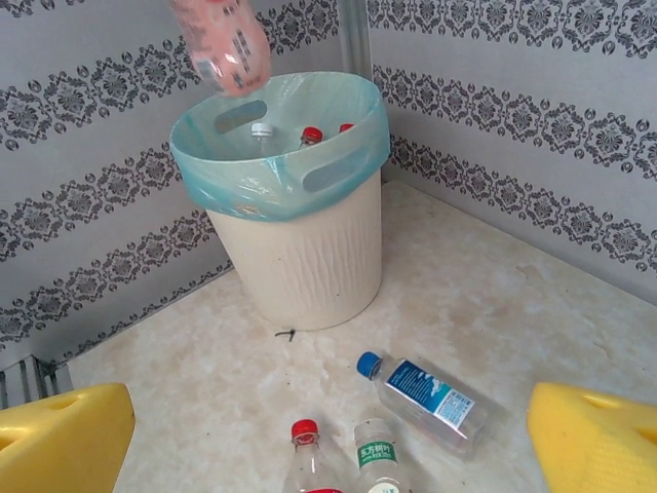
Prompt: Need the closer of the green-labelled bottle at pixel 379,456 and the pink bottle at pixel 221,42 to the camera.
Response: The pink bottle is nearer the lens.

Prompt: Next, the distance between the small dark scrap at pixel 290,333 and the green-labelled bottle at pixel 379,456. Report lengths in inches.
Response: They're about 9.6 inches apart.

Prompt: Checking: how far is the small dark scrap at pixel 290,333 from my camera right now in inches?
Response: Looks like 24.0 inches.

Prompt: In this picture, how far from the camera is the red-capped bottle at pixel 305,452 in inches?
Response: That's 17.1 inches.

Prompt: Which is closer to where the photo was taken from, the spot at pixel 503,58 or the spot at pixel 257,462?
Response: The spot at pixel 257,462 is closer.

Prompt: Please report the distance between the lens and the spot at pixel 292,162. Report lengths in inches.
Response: It's roughly 16.2 inches from the lens.

